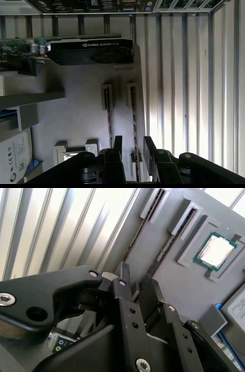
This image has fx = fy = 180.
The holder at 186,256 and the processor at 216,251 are 3.4 centimeters apart.
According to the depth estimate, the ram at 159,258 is 20.3 centimeters from the camera.
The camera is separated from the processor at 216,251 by 19.9 centimeters.
